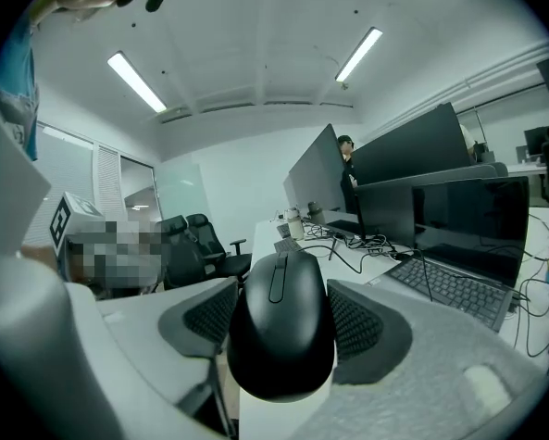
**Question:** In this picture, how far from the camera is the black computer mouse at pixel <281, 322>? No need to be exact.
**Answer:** Roughly 7 cm.

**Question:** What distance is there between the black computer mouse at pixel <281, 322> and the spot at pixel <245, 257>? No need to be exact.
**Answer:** Roughly 175 cm in a straight line.

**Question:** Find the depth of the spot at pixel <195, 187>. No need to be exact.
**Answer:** That's 261 cm.

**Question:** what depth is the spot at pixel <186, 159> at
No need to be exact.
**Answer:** About 255 cm.

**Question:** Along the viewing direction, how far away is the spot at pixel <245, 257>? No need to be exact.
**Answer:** About 173 cm.

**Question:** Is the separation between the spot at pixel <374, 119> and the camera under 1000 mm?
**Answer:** no

